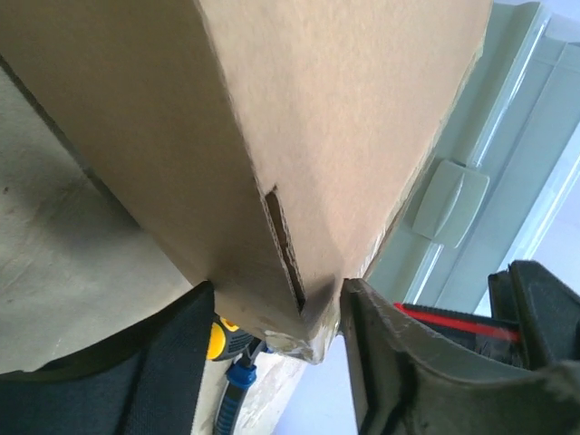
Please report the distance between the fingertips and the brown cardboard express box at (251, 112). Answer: 0.087 meters.
